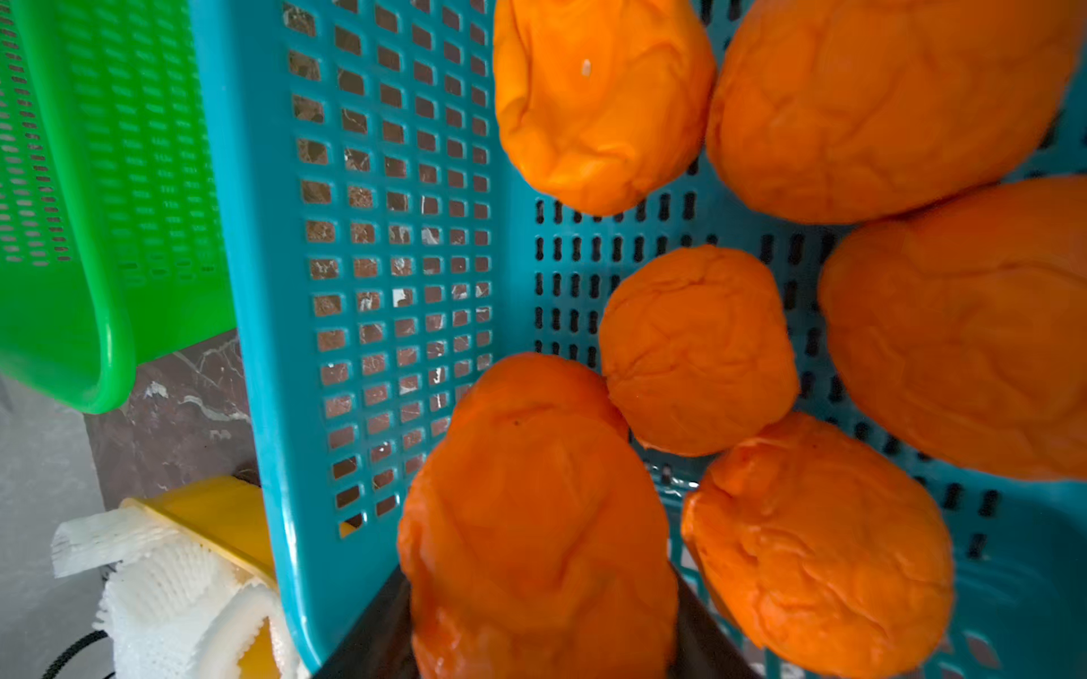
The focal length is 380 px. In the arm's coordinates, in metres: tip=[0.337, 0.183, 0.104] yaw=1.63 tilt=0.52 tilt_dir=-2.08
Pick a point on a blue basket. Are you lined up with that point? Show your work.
Blue basket: at (409, 267)
Spot straight below the gripper: (533, 559)
Gap right in the image ~ -0.072 m
Gap up in the image ~ 0.066 m
Image right, in the arm's axes = (cos(yaw), sin(yaw)) = (cos(1.63), sin(1.63)) = (-0.059, 0.998)
Image up, in the arm's axes = (-sin(yaw), cos(yaw)) = (-0.998, -0.059)
Move = gap right * image right + gap up * image up = -0.072 * (-0.059, 0.998) + 0.066 * (-0.998, -0.059) = (-0.062, -0.076) m
Goal = tip + move = (0.337, 0.183) + (-0.062, -0.076) = (0.275, 0.107) m
Length of the move = sqrt((-0.062)**2 + (-0.076)**2) = 0.098 m
Lined up (within 0.02 m)? 0.098 >= 0.02, so no
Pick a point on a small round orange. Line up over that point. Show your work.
Small round orange: at (696, 349)
Spot straight below the gripper: (533, 559)
Gap right in the image ~ 0.032 m
Gap up in the image ~ 0.047 m
Image right, in the arm's axes = (cos(yaw), sin(yaw)) = (cos(1.63), sin(1.63)) = (-0.059, 0.998)
Image up, in the arm's axes = (-sin(yaw), cos(yaw)) = (-0.998, -0.059)
Move = gap right * image right + gap up * image up = 0.032 * (-0.059, 0.998) + 0.047 * (-0.998, -0.059) = (-0.049, 0.029) m
Goal = tip + move = (0.337, 0.183) + (-0.049, 0.029) = (0.288, 0.212) m
Length of the move = sqrt((-0.049)**2 + 0.029**2) = 0.057 m
Already lined up (within 0.02 m)? 0.057 >= 0.02, so no
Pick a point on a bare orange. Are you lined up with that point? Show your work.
Bare orange: at (881, 104)
Spot straight below the gripper: (533, 559)
Gap right in the image ~ 0.061 m
Gap up in the image ~ 0.097 m
Image right, in the arm's axes = (cos(yaw), sin(yaw)) = (cos(1.63), sin(1.63)) = (-0.059, 0.998)
Image up, in the arm's axes = (-sin(yaw), cos(yaw)) = (-0.998, -0.059)
Move = gap right * image right + gap up * image up = 0.061 * (-0.059, 0.998) + 0.097 * (-0.998, -0.059) = (-0.100, 0.055) m
Goal = tip + move = (0.337, 0.183) + (-0.100, 0.055) = (0.237, 0.238) m
Length of the move = sqrt((-0.100)**2 + 0.055**2) = 0.114 m
Lined up (within 0.02 m)? 0.114 >= 0.02, so no
